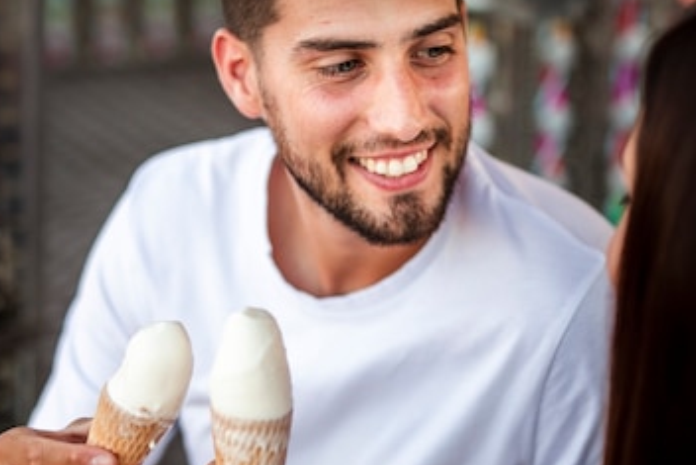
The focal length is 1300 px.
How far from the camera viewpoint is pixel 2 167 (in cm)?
235

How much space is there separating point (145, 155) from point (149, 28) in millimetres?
1199

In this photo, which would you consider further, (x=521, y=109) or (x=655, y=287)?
(x=521, y=109)

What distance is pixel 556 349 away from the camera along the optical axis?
1439 millimetres

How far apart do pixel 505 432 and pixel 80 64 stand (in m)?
4.93

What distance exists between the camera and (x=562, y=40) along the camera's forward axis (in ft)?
10.8

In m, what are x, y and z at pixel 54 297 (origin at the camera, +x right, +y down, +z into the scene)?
(-0.89, 0.20, 3.98)

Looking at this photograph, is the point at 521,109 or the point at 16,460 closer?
the point at 16,460

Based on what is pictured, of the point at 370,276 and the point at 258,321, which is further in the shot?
the point at 370,276

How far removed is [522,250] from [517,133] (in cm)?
199

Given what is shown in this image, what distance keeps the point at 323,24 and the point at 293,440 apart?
503mm

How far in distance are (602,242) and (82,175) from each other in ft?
12.0

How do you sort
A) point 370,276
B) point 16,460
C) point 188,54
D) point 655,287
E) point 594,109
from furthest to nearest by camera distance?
point 188,54
point 594,109
point 370,276
point 16,460
point 655,287

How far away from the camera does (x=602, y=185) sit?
3.52 m

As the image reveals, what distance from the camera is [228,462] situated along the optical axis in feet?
3.86

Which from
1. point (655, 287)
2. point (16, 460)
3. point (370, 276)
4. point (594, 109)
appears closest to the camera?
point (655, 287)

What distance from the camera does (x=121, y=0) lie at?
610cm

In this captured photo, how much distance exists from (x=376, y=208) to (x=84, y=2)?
4.84 m

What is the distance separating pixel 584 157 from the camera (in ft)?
11.5

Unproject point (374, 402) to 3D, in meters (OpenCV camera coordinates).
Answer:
(0.03, 0.20, 1.52)

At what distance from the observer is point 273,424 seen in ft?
3.83

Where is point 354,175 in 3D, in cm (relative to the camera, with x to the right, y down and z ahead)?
(1, -6, 146)

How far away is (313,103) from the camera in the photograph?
4.74 ft
